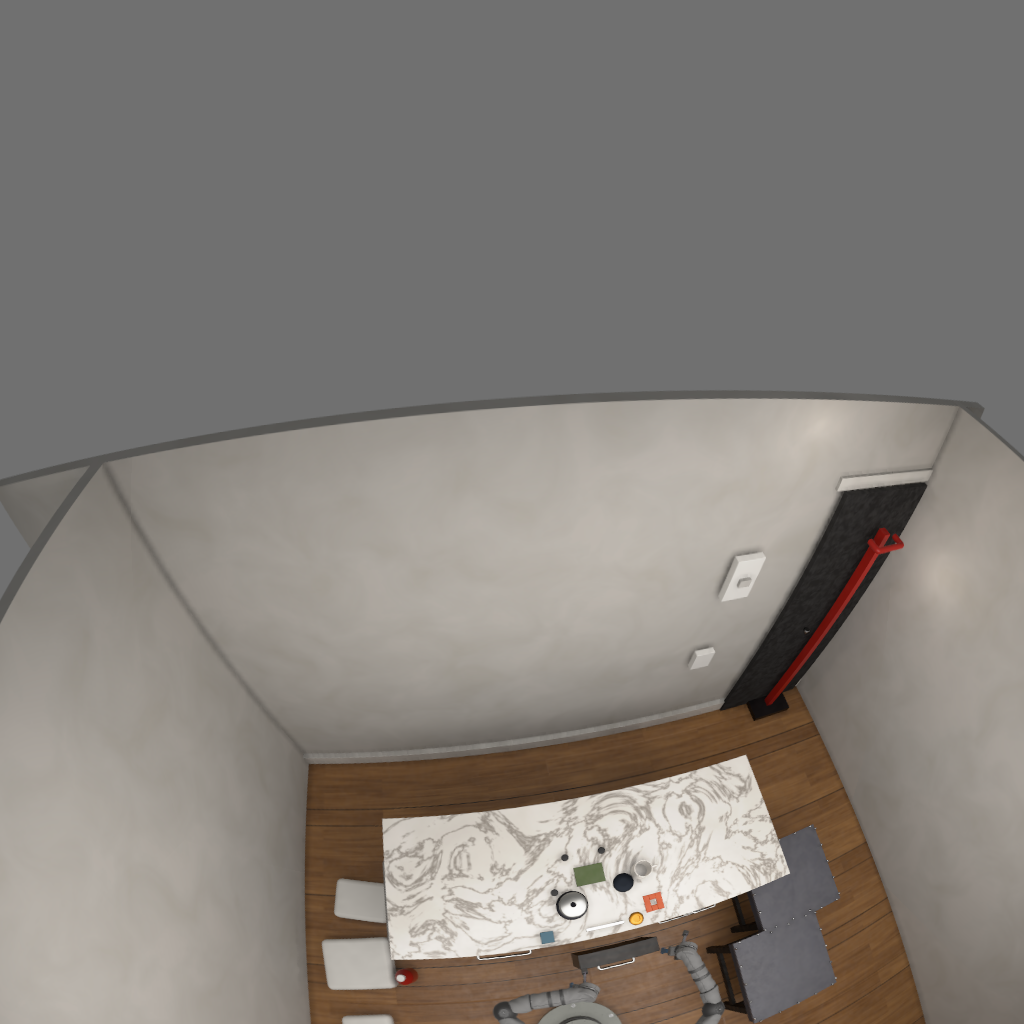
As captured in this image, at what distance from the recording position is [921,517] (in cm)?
218.7

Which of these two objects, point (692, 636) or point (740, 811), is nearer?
point (740, 811)

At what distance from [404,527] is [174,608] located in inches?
46.88

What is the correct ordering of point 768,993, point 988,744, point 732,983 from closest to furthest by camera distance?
point 768,993
point 988,744
point 732,983

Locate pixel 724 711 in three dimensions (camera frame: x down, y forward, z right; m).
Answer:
(1.602, 3.417, 1.706)

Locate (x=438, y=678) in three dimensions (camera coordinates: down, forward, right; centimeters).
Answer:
(90.9, 252.5, -40.1)

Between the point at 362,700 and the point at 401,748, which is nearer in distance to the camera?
the point at 362,700

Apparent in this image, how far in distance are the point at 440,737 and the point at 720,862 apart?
1.966m

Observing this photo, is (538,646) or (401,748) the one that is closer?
(538,646)

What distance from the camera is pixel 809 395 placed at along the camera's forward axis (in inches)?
66.91

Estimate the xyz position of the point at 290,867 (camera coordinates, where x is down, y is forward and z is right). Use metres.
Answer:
(2.258, 2.277, -1.407)

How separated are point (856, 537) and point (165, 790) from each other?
3590 millimetres

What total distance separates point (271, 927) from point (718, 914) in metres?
2.751

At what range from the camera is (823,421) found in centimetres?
175.5

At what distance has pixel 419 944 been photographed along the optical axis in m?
1.557

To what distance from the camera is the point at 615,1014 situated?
1.723 meters

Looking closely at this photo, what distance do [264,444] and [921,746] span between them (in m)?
3.898

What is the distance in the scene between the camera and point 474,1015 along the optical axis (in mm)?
1772

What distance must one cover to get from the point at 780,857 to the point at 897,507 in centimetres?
200.1

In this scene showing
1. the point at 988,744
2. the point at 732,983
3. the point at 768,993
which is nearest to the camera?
the point at 768,993

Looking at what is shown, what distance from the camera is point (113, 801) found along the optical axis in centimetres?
107.5

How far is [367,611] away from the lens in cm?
208.6

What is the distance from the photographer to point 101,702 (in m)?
1.182
